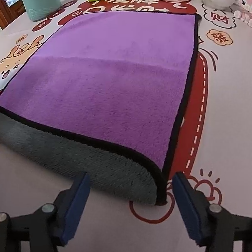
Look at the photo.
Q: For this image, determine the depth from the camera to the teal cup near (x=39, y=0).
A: roughly 345 millimeters
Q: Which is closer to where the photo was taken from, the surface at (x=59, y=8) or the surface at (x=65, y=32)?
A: the surface at (x=65, y=32)
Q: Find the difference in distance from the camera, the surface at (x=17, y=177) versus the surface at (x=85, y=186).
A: roughly 63 millimeters
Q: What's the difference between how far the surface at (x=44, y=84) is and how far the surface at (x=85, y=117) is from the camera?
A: roughly 41 millimeters
